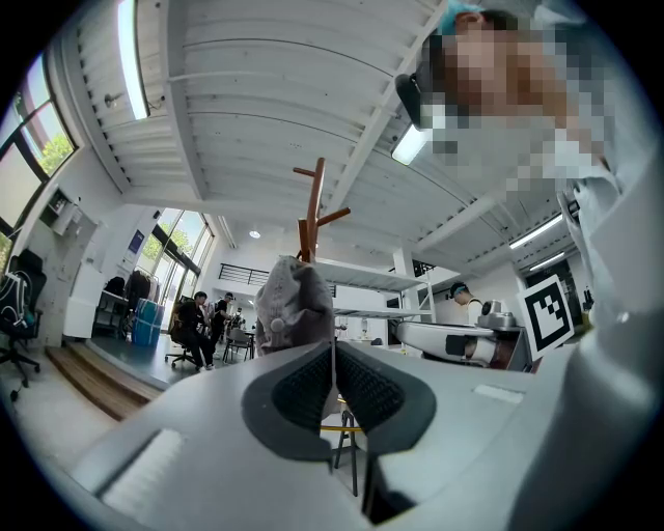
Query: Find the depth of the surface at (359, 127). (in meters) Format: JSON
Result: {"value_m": 1.210}
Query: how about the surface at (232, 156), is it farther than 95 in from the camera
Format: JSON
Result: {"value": false}
